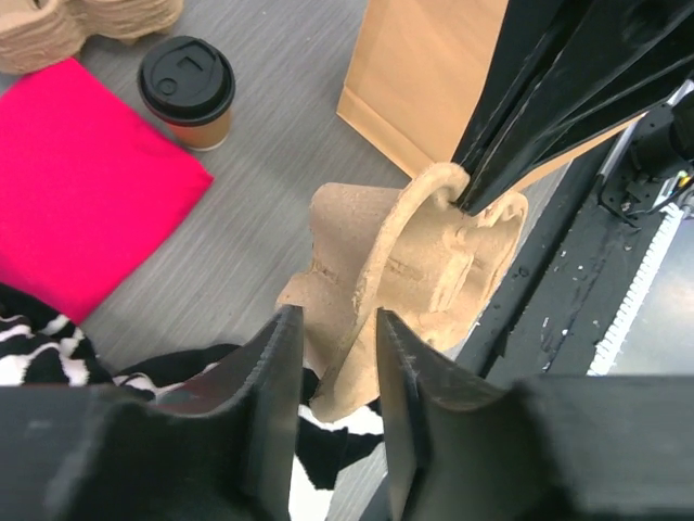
Tell me the distance between the surface at (x=586, y=87) and the surface at (x=252, y=164). Answer in mm.
427 mm.
Which of the surface at (x=137, y=460) or the surface at (x=527, y=350) is the shorter distance from the camera?
The surface at (x=137, y=460).
Work out how far the surface at (x=344, y=159) is from the surface at (x=58, y=242). Answer in mm.
317 mm.
Find the difference in distance from the camera, the surface at (x=58, y=242) versus the surface at (x=586, y=87). Answer in mm.
313 mm.
In terms of depth, which comes first from the camera: the surface at (x=344, y=159) or the surface at (x=169, y=84)?
The surface at (x=169, y=84).
how far away is the surface at (x=137, y=460) from the surface at (x=169, y=84)
Answer in mm.
421 mm.
Work out how far the surface at (x=252, y=164) is from the camera's viewpoint. Answer in mm.
492 mm.
